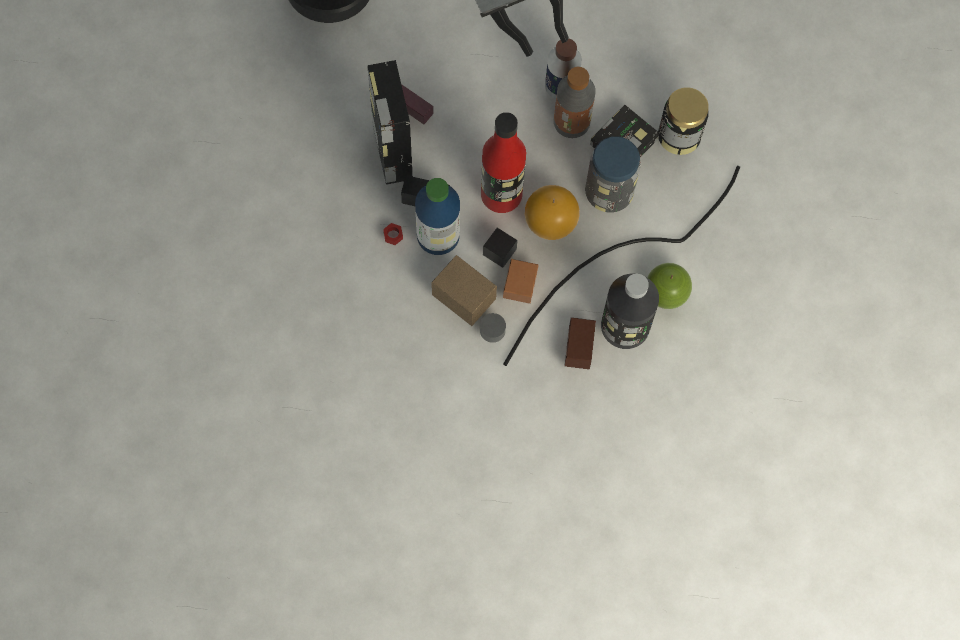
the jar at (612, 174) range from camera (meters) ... 2.4
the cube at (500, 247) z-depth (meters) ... 2.4
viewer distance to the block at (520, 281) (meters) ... 2.4
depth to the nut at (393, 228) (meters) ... 2.5
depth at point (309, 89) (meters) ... 2.5
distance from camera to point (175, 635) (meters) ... 2.3
